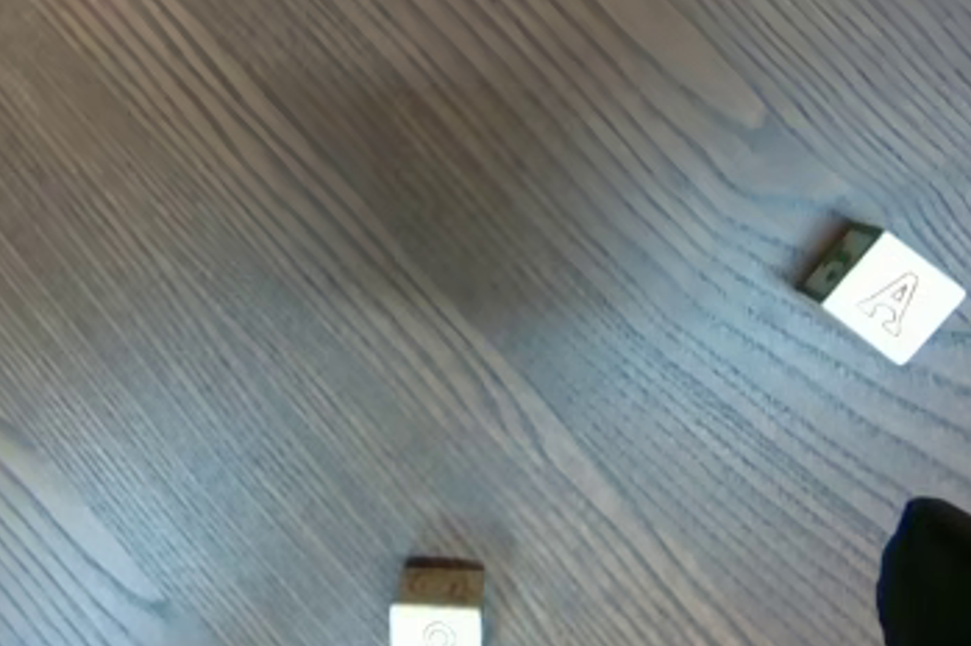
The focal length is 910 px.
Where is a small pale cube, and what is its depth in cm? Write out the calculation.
Position in the image: (435, 616)
Endpoints: (390, 626), (482, 626)
Apparent size = 482 - 390 = 92 px
Real size ~ 3.1 cm
Depth = focal length * real size / apparent size = 910 * 3.1 / 92 = 30.7 cm
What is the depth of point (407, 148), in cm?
32.1
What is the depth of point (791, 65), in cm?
30.0
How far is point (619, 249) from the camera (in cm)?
31.4
